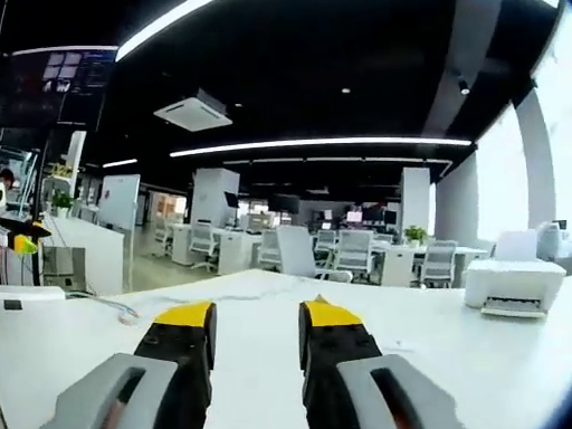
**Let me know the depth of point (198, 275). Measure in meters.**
about 3.622m

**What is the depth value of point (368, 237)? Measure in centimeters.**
about 297.1cm

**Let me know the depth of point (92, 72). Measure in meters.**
about 0.518m

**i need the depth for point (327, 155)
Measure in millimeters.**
about 4853mm

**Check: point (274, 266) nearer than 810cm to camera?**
yes

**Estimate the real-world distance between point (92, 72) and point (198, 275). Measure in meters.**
about 3.545m

